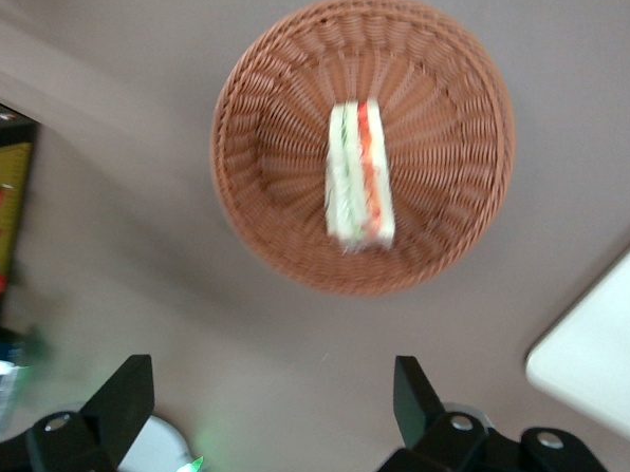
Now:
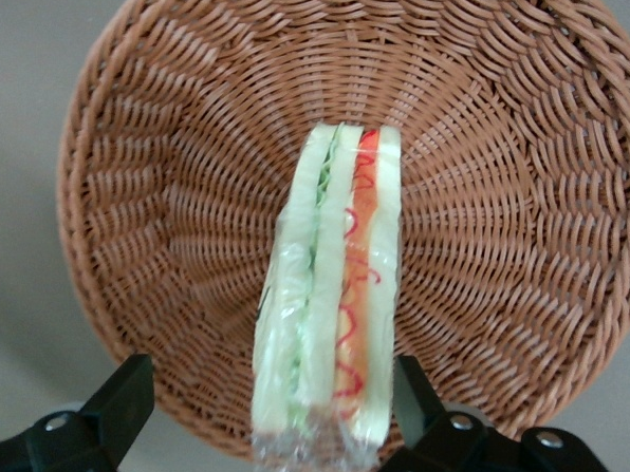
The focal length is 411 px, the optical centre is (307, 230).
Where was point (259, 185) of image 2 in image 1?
[309, 146]
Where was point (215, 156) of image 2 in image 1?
[282, 136]
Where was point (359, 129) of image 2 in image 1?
[356, 104]
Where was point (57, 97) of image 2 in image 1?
[187, 124]
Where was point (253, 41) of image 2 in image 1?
[290, 71]
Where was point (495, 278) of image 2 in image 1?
[447, 166]
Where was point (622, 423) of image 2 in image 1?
[539, 234]
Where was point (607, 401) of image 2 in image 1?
[528, 224]
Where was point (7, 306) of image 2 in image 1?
[177, 251]
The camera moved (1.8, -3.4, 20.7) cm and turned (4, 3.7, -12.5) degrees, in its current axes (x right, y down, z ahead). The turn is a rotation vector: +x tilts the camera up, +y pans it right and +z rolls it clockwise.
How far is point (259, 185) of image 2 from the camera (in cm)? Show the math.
In image 1: (309, 146)
Lens distortion: small
With the camera's turn undone = (309, 146) rotated by (-4, -3.7, 12.5) degrees = (298, 175)
Shift in x = 298 - 259 = 39 px
Pixels from centre = 298 - 307 = -9 px
Depth = (focal length * move right - pixels from centre * move ahead) / shift = (411 * 1.8 - (-9) * 20.7) / 39 = (739.8 - (-186.3)) / 39 = 926.1 / 39 = 23.7 cm
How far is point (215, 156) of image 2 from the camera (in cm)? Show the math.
In image 1: (282, 136)
Lens distortion: small
With the camera's turn undone = (282, 136) rotated by (-4, -3.7, 12.5) degrees = (274, 159)
Shift in x = 274 - 215 = 59 px
Pixels from centre = 274 - 307 = -33 px
Depth = (focal length * move right - pixels from centre * move ahead) / shift = (411 * 1.8 - (-33) * 20.7) / 59 = (739.8 - (-683.1)) / 59 = 1422.9 / 59 = 24.1 cm
